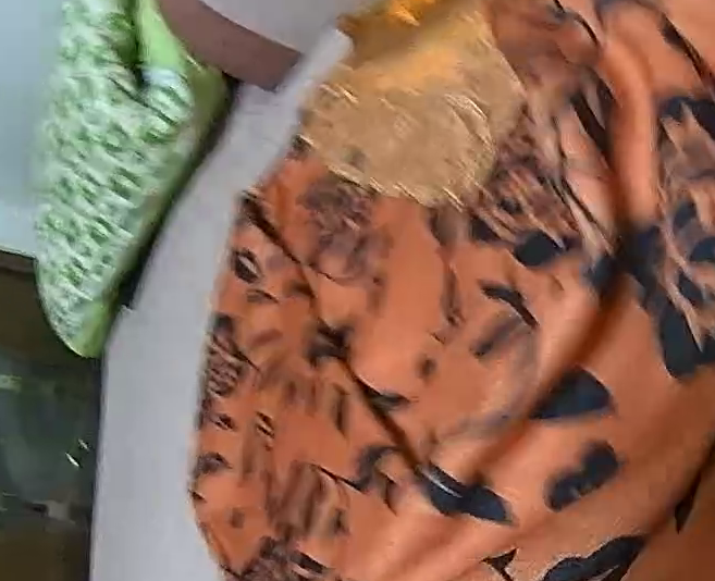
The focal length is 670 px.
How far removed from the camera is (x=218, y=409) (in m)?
0.423

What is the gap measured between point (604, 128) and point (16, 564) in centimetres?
135.3

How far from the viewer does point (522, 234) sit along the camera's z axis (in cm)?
23.4

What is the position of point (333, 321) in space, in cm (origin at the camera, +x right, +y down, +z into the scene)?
(-1.2, 1.6, 34.8)

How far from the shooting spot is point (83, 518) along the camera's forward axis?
4.102ft

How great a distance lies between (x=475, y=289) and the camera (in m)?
0.248

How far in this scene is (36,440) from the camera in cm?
127.0

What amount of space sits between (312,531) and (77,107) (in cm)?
61.7

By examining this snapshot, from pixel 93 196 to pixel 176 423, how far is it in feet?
1.166

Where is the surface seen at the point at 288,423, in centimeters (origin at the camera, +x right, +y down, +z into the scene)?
(-3.6, 6.8, 34.6)

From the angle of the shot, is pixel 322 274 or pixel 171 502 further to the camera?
pixel 171 502

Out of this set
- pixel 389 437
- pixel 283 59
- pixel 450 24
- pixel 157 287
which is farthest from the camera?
pixel 157 287

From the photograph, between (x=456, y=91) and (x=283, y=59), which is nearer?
(x=456, y=91)

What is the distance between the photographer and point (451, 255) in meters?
0.270

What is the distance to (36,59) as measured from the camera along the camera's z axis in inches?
39.20

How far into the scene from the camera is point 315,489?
0.303 metres

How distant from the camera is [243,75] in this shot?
2.246ft

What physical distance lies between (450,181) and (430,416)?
0.328 ft

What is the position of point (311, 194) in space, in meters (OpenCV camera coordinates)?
(-0.029, -0.060, 0.416)

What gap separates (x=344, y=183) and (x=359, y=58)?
83 millimetres

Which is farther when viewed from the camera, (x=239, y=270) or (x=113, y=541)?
(x=113, y=541)

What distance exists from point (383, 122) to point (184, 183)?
0.479 metres

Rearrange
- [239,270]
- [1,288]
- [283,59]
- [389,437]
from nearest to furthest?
[389,437]
[239,270]
[283,59]
[1,288]
